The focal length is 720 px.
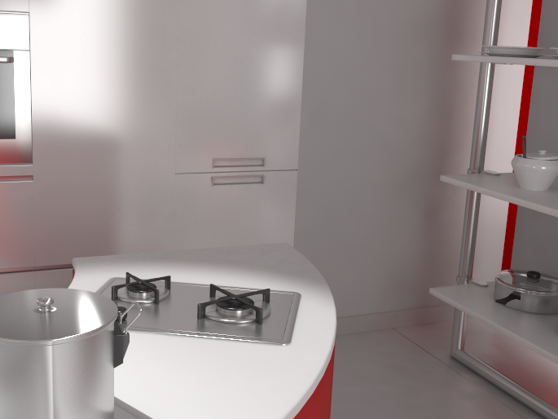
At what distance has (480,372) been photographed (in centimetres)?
331

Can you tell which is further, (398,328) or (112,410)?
(398,328)

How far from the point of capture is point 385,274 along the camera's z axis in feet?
12.4

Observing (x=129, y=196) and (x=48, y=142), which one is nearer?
(x=48, y=142)

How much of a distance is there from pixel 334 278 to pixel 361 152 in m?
0.64

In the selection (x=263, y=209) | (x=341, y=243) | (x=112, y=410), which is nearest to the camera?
(x=112, y=410)

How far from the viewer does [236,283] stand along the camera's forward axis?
173cm

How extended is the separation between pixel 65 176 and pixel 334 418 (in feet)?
4.83

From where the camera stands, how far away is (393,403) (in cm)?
304

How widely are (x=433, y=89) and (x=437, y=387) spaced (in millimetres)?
1453

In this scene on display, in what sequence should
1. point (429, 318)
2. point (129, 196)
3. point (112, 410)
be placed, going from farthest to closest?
point (429, 318), point (129, 196), point (112, 410)

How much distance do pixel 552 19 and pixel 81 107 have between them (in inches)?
83.0

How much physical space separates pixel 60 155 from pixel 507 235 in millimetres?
2441

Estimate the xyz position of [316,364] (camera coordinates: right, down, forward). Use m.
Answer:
(0.07, 0.28, 1.32)

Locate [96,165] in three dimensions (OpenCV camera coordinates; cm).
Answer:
(-77, -19, 303)

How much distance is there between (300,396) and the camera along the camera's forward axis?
47.1 inches

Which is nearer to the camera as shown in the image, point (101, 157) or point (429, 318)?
point (101, 157)

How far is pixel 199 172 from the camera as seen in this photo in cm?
323

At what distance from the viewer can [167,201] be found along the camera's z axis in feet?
10.5

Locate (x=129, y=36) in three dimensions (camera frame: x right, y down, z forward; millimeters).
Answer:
(-620, -716, 2961)

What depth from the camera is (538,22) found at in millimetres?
3726

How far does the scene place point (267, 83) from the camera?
128 inches

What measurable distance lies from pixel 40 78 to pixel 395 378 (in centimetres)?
199
